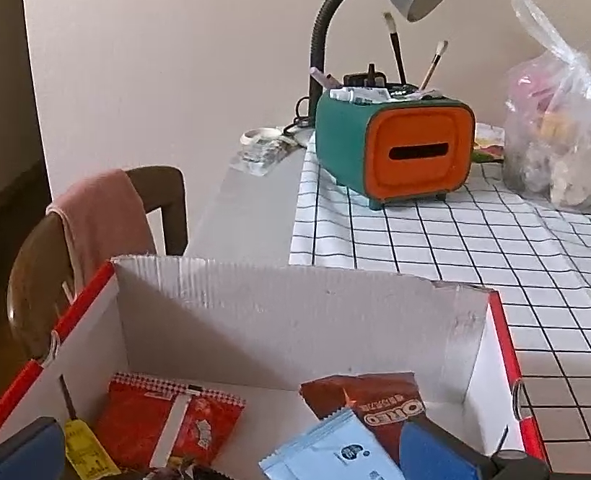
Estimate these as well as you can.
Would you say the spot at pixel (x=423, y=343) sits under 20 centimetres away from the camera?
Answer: Nope.
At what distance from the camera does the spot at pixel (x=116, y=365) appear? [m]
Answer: I'd estimate 0.386 metres.
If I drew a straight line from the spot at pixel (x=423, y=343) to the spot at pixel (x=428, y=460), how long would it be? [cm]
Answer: About 27.0 centimetres, straight-line.
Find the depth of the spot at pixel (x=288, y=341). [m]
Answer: Its depth is about 0.391 metres.
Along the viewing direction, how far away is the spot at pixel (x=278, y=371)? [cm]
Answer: Roughly 40.2 centimetres.
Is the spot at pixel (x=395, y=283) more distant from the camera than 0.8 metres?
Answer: Nope.
